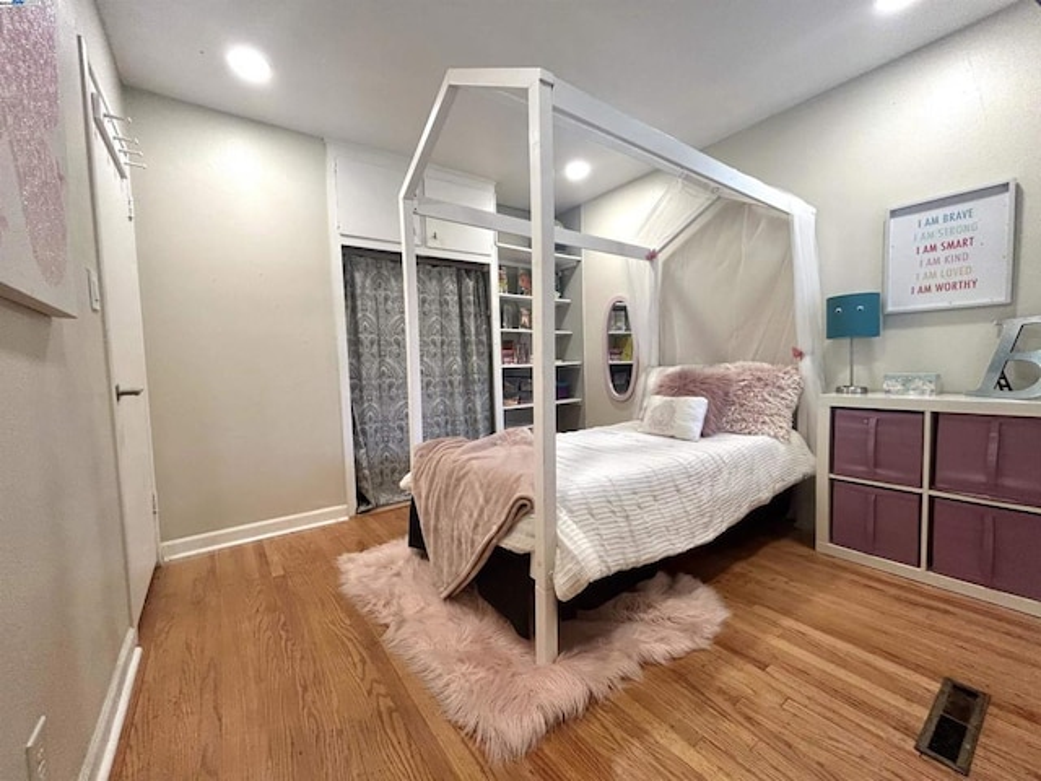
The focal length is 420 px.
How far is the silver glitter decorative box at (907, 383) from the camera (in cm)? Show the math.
Opposite edges: (881, 383), (939, 383)
Real size ≈ 29.2 cm
Apparent size = 939 - 881 = 58 px
Distance = focal length * real size / apparent size = 420 * 29.2 / 58 = 211.4 cm
